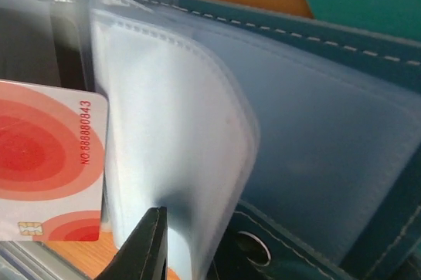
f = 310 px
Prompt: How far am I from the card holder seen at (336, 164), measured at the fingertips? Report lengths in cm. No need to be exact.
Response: about 5 cm

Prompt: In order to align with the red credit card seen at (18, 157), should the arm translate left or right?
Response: left

